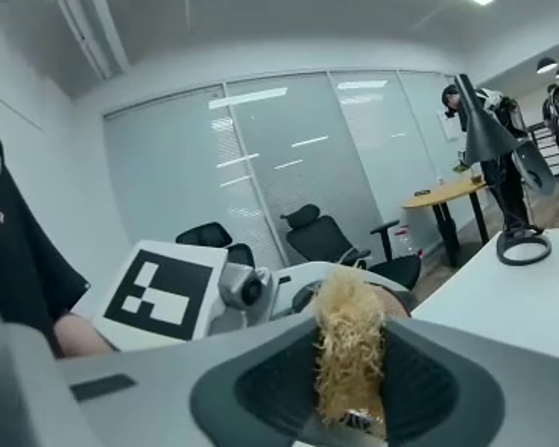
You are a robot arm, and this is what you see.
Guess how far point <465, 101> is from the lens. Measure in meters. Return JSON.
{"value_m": 0.426}

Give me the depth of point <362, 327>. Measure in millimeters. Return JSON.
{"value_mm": 87}

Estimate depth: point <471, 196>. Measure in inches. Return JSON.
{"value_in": 62.9}

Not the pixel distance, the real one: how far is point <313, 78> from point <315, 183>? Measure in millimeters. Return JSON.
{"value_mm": 1214}

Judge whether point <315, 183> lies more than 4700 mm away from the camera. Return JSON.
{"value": false}

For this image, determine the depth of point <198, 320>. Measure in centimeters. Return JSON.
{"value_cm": 13.2}

